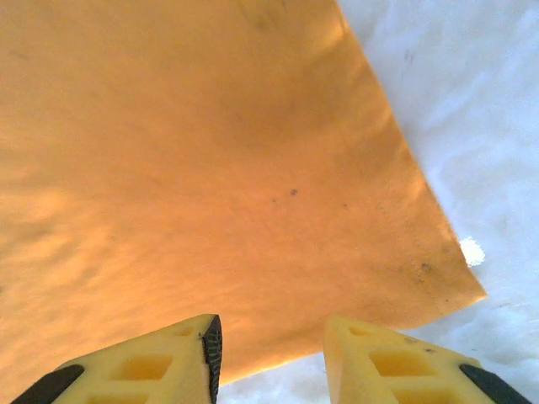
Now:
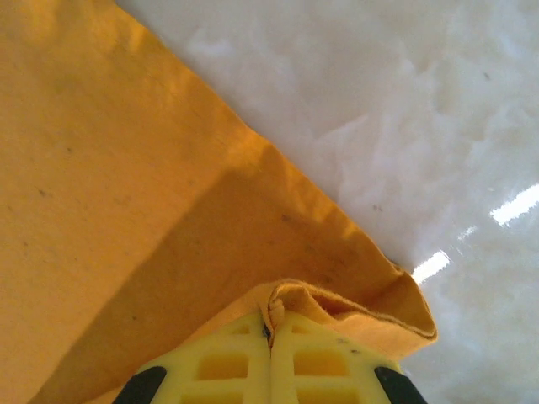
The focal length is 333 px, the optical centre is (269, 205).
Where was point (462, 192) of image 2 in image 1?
[500, 61]
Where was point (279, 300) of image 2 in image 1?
moved
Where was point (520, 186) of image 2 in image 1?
out of view
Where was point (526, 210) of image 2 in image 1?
out of view
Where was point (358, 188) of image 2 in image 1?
[398, 27]
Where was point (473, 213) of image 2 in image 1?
[502, 89]
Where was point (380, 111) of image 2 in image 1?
out of view
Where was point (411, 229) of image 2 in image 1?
[435, 91]
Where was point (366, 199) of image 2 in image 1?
[402, 42]
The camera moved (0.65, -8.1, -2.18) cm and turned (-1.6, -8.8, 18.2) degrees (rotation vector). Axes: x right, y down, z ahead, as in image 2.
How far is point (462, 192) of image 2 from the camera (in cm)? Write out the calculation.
Same point in image 1: (500, 61)
Lens distortion: small
Corrected for the turn = (500, 61) rotated by (1.6, 8.8, -18.2) degrees = (520, -51)
Disparity in y = -51 − 192 = -243 px
Pixels from centre = -51 − 205 = -256 px
Depth = (focal length × move down − pixels from centre × move ahead) / disparity = (333 × (-8.1) − (-256) × (-2.18)) / (-243) = (-2697.3 − 558.08) / (-243) = -3255.38 / (-243) = 13.4 cm
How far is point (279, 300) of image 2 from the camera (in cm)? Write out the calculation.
Same point in image 1: it moved, so can't triangulate
Depth by eye ≈ 8.6 cm
